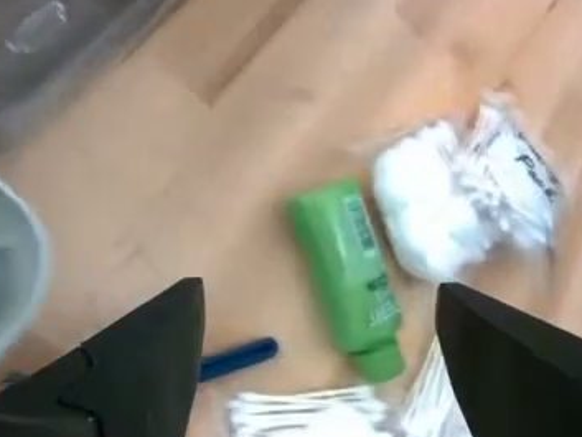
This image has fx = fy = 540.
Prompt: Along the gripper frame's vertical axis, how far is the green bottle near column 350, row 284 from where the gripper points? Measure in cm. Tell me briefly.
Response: Move the gripper 6.2cm down.

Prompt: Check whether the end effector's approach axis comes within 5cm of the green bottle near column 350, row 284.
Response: no

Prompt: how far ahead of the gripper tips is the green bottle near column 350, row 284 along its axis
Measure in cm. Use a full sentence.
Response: The forward distance from the fingertips along the approach axis to the green bottle near column 350, row 284 is 12.6cm.

